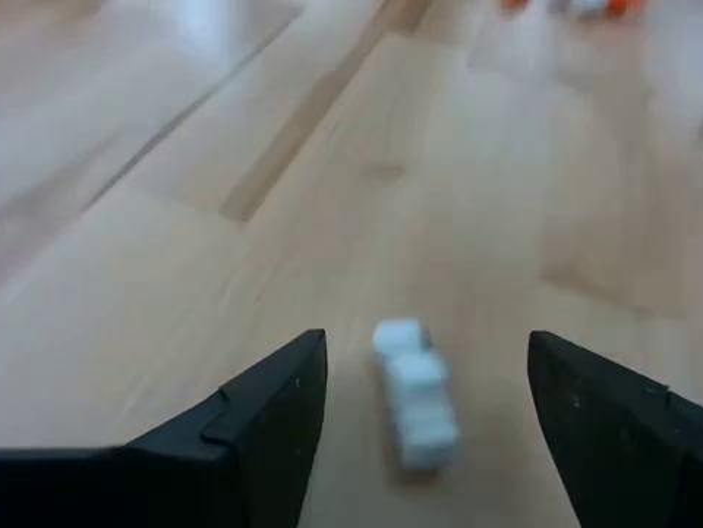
depth to the small white trinket = 10 cm
